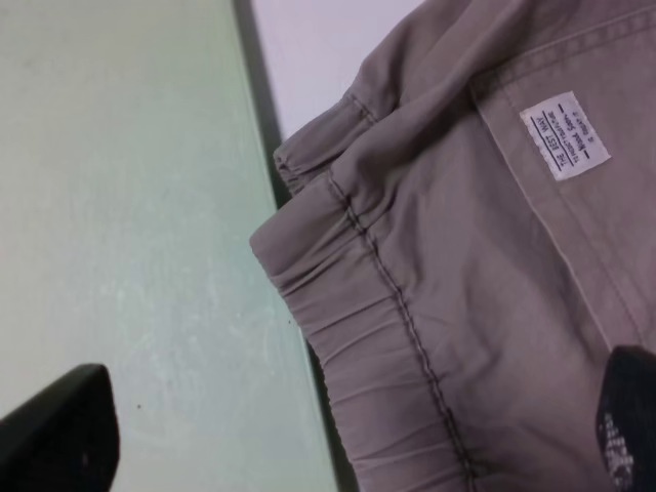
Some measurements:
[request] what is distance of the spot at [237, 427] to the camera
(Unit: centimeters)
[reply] 27.6 centimeters.
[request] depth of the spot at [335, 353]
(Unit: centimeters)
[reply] 25.1 centimeters.
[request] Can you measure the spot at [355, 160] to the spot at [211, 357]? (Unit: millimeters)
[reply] 114 millimeters.
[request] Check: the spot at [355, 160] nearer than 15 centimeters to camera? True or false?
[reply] False.
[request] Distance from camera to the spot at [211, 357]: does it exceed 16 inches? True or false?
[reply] False.
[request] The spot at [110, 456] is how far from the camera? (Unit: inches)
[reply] 4.1 inches.
